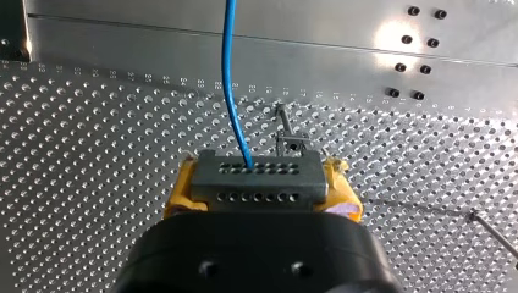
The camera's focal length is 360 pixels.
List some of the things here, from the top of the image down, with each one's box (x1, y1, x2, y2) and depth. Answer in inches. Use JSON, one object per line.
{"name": "black screw", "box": [435, 10, 447, 20], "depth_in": 15.8}
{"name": "black screw", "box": [412, 92, 425, 100], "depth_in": 17.2}
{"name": "metal bolt", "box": [277, 104, 293, 134], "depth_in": 17.2}
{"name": "metal bolt", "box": [468, 211, 518, 259], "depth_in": 19.8}

